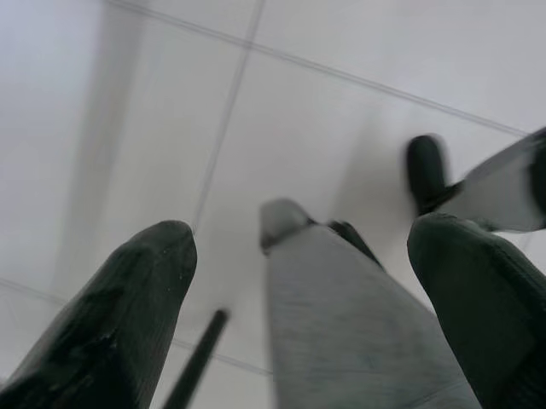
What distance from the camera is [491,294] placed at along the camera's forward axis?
0.071m

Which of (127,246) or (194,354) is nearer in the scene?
(127,246)

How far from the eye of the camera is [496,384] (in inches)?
2.80

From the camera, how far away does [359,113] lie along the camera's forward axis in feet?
1.897

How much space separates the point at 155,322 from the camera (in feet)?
0.244

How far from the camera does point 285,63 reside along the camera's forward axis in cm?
56.8

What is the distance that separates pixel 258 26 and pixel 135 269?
580 millimetres

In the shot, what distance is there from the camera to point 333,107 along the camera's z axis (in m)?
0.576

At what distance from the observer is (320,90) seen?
57.3 centimetres

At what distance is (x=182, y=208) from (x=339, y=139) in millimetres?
287

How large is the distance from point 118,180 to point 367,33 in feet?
1.589

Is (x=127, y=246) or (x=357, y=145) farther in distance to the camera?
(x=357, y=145)

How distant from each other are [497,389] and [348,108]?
0.548m

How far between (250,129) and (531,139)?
388 millimetres

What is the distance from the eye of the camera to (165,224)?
0.319ft

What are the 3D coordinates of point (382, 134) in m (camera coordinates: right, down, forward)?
(0.177, -0.120, 0.581)

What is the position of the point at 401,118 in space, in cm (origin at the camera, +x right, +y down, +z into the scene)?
(20.8, -14.6, 58.1)

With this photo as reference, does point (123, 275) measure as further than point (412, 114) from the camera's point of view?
No

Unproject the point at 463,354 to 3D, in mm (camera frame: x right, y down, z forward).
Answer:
(44, 35, 82)

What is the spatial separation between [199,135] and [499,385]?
0.559 m

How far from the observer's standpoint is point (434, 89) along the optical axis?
0.581 m
